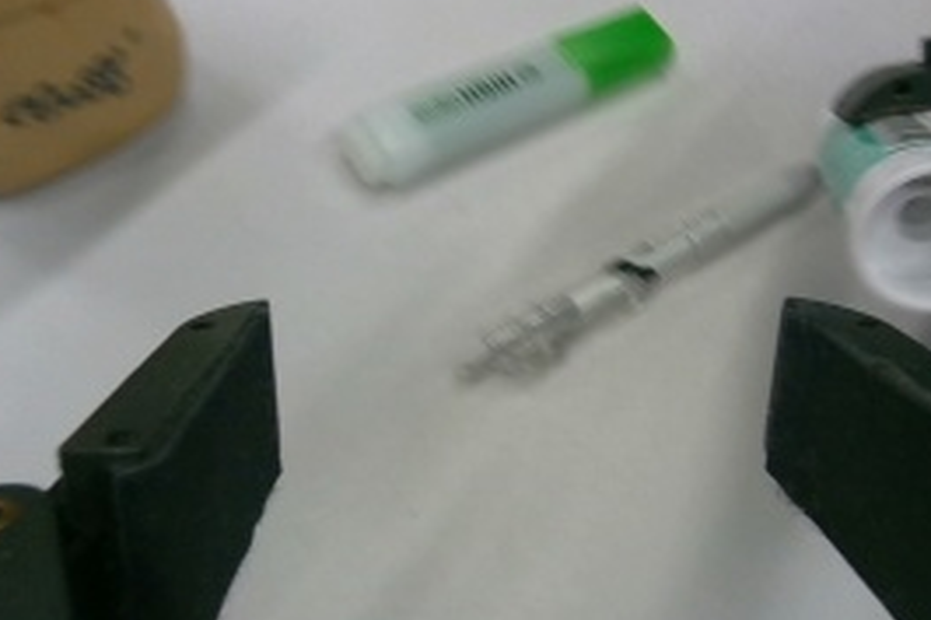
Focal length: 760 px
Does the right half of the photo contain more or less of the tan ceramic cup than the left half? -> less
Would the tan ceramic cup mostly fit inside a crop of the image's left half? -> yes
